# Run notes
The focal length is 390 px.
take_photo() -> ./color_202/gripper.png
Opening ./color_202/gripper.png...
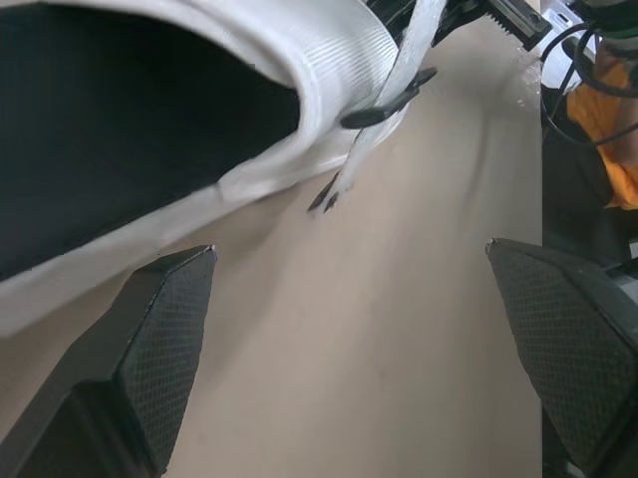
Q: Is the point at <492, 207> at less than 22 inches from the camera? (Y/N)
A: Y
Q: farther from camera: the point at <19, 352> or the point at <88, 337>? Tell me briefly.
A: Farther: the point at <19, 352>
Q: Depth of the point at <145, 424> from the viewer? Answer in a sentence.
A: The camera is 2.4 inches from the point at <145, 424>.
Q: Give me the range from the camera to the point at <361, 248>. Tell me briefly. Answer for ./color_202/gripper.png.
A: Roughly 6.6 inches from the viewpoint.
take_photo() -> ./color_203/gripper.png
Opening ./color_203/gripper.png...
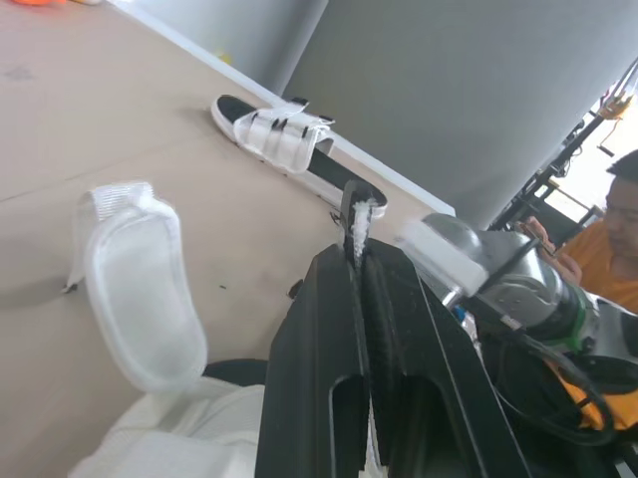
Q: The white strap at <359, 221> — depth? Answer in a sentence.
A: The white strap at <359, 221> sits about 3.3 inches away.
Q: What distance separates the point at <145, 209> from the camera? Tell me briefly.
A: Depth: 6.1 inches.
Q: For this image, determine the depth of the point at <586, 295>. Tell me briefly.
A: Depth: 12.4 inches.
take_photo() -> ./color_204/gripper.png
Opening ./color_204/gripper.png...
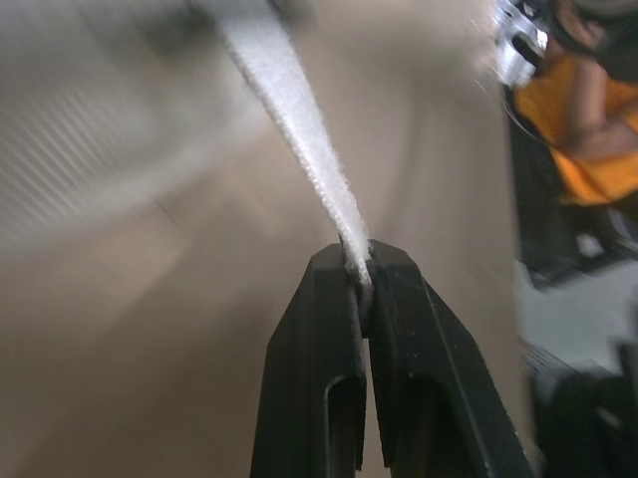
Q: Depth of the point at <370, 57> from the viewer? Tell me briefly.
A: Looks like 7.4 inches.
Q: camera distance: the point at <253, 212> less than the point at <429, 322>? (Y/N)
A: N
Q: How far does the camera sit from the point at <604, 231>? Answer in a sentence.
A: Its depth is about 32.2 inches.
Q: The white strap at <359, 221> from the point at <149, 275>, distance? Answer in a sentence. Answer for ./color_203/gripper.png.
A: It's about 4.4 inches.
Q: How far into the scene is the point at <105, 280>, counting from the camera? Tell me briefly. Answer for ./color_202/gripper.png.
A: 4.5 inches from the camera.
